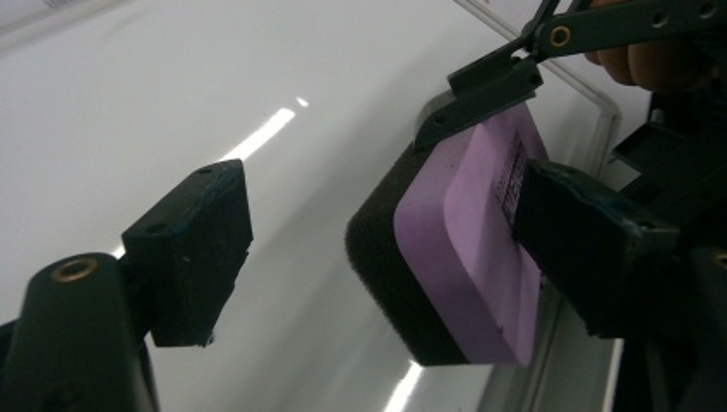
3D dist pixel x=256, y=356 to pixel x=599, y=364 (mm) ... 167
pixel x=208, y=333 depth (from camera) (mm) ... 81
farther item, pixel x=249, y=285 vs pixel x=599, y=364 ... pixel x=599, y=364
pixel x=477, y=260/pixel x=590, y=345 farther from lens ... pixel x=590, y=345
